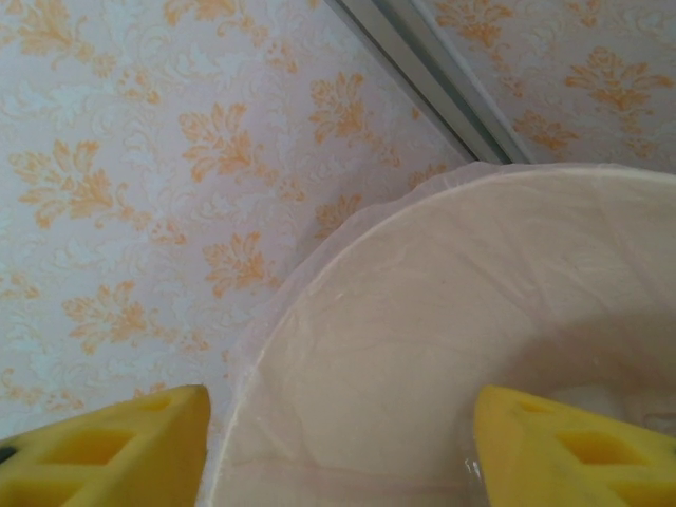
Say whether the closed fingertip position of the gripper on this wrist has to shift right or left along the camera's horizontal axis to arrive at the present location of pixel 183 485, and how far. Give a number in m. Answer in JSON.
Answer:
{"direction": "left", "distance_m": 0.031}

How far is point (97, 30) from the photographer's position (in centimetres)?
22.5

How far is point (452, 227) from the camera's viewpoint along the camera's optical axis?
200 mm

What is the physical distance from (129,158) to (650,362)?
1.198ft

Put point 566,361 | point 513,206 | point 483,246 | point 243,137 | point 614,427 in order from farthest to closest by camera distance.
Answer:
point 566,361 → point 243,137 → point 483,246 → point 513,206 → point 614,427

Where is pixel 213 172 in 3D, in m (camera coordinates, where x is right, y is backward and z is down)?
(-0.089, -0.286, -0.054)

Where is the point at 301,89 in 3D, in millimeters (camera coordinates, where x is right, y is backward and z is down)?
(-29, -295, -115)

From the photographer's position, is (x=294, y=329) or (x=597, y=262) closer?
(x=597, y=262)

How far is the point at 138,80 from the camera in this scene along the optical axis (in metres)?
0.24

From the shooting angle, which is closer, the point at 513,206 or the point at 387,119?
the point at 513,206

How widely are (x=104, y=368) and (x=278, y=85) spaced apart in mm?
238

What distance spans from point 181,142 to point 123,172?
0.04 meters

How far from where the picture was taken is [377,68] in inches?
12.45

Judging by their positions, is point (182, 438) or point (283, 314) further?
point (283, 314)

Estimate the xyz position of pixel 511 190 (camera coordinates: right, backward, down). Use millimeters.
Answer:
(69, -169, -24)

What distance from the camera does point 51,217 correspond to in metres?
0.25

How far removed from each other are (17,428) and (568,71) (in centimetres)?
43.3

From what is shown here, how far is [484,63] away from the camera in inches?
11.63

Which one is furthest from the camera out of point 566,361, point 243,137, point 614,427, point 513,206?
point 566,361

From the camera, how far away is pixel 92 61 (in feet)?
0.75

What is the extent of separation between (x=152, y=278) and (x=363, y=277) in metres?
0.16

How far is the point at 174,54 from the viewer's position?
248 millimetres

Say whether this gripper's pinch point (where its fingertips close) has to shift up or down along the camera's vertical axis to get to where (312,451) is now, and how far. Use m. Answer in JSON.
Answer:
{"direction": "down", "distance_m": 0.084}

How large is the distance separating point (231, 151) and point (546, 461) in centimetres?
26.8

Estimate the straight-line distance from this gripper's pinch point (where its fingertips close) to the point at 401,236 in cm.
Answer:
12.4

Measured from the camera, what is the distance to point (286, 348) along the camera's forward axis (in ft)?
0.74

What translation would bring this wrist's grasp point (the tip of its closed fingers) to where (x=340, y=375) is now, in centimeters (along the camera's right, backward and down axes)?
(-0.1, -15.6, 4.1)
